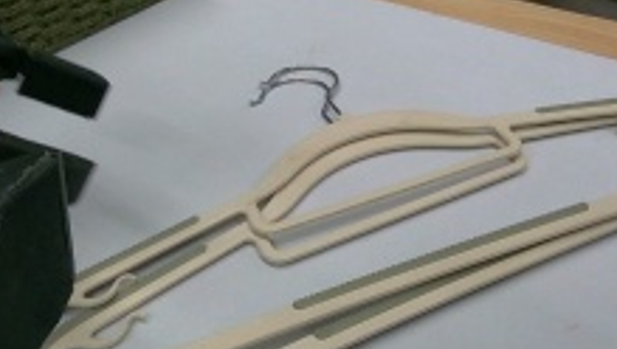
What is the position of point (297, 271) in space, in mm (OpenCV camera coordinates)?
(-5, 45, 291)

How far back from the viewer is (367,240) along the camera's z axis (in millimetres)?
302

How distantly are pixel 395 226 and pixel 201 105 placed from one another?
6.48 inches

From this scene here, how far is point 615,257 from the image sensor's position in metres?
0.28

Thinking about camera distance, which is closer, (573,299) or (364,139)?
(573,299)

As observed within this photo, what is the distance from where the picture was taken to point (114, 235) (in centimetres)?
31.7

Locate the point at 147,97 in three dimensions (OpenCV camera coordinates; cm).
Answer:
(-11.0, -5.3, 41.5)

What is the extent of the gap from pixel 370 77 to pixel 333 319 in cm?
19.5

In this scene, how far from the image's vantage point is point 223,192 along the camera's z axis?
33.5cm

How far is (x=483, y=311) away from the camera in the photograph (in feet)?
0.88

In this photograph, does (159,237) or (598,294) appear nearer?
(598,294)

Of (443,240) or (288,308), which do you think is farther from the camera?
(443,240)

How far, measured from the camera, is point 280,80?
1.376 ft

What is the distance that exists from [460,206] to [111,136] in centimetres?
21.7

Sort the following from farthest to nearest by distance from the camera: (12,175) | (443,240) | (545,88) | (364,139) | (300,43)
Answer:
(300,43) → (545,88) → (364,139) → (443,240) → (12,175)

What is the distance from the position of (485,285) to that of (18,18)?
0.38m

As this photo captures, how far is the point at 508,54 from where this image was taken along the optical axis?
1.385 feet

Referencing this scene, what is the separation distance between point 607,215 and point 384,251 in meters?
0.11

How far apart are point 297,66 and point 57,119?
16.7 cm

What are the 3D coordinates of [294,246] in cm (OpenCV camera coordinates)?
(-0.7, 3.5, 30.3)

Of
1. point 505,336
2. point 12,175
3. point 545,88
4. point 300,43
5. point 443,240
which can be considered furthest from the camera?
point 300,43

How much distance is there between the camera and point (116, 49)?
0.47 meters

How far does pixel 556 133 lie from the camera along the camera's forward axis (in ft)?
1.16
